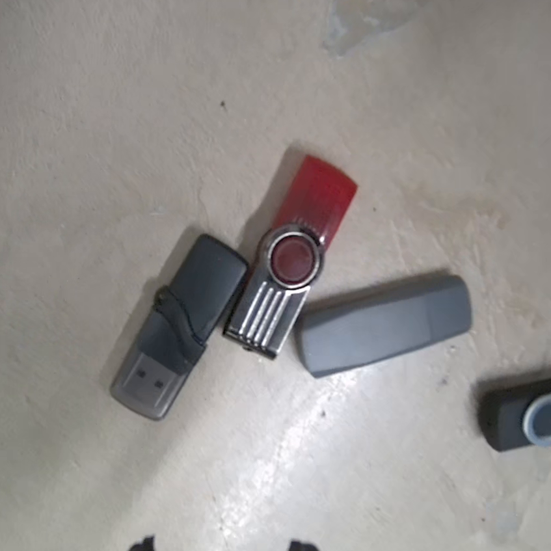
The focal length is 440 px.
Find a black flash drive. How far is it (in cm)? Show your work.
Position in the image: (192, 304)
Edges: (130, 408), (224, 244)
Apparent size = sqrt((224 - 130)**2 + (408 - 244)**2) = 189 px
Physical size ~ 5.3 cm
Depth = focal length * physical size / apparent size = 440 * 5.3 / 189 = 12.3 cm
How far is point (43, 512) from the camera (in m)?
0.137
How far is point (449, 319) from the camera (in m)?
0.134
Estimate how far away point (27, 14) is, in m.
0.111
